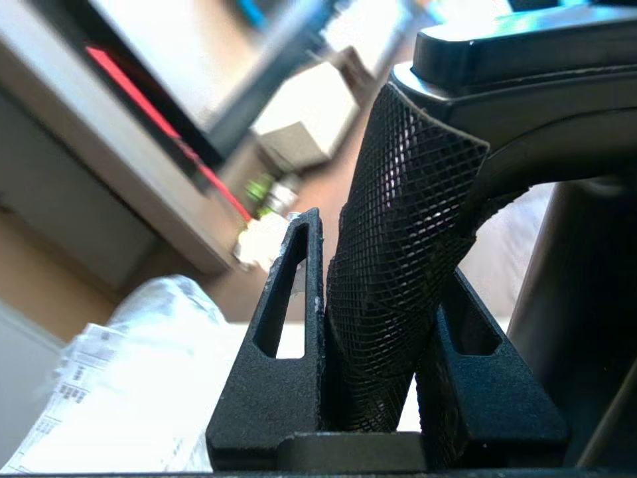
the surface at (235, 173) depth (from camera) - 264.0 centimetres
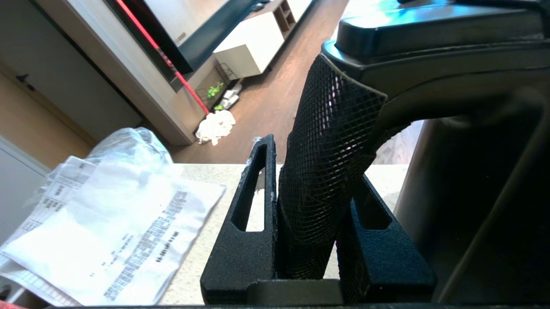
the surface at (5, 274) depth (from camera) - 41.5 centimetres
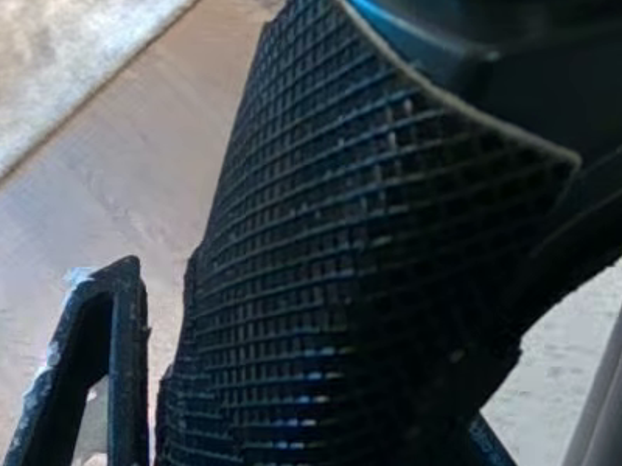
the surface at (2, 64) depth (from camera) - 186.7 centimetres
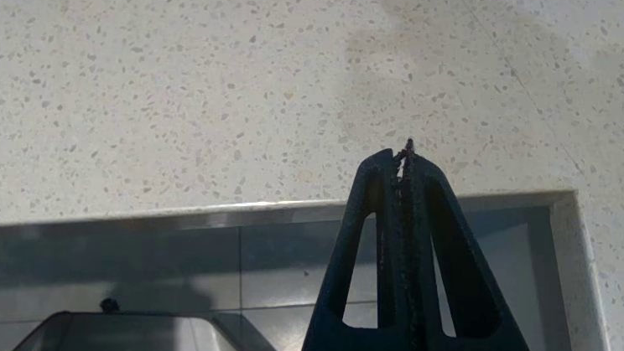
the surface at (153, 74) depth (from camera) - 29.7 centimetres
